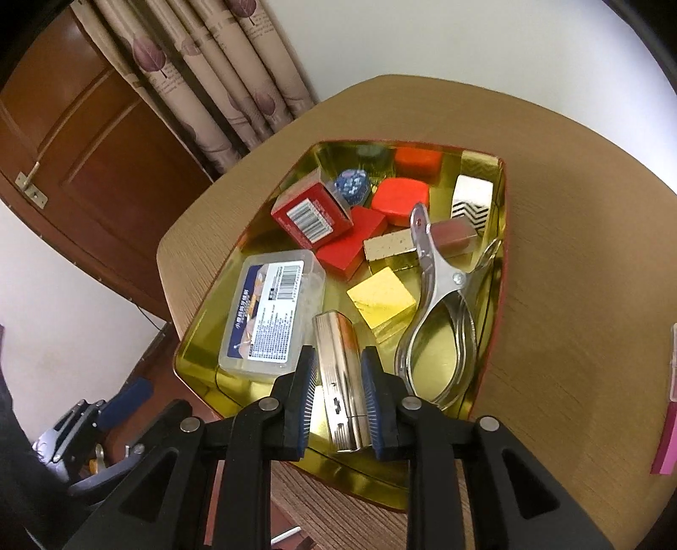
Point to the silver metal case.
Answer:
(341, 377)

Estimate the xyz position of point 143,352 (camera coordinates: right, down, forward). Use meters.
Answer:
(-1.013, 0.317, 1.070)

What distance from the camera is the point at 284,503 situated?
18.5 centimetres

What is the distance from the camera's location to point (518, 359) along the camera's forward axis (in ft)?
0.58

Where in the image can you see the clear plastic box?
(275, 313)

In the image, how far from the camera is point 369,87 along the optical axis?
0.43m

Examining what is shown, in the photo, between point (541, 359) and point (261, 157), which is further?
point (261, 157)

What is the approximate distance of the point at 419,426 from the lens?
0.07 meters

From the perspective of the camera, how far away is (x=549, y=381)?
0.521ft

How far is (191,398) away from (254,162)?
39.09 inches

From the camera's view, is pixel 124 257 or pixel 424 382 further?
pixel 124 257

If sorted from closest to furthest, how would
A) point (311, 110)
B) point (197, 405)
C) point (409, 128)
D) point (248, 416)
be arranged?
point (248, 416)
point (409, 128)
point (311, 110)
point (197, 405)

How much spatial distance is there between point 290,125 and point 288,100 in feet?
1.10

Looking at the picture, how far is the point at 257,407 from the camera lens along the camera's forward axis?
7.4 cm

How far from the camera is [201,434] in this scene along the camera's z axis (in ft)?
0.20

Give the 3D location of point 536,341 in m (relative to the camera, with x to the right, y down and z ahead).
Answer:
(0.175, 0.043, 0.178)

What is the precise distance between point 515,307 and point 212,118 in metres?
0.83

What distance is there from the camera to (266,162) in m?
0.40

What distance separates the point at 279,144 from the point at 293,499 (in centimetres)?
52.4
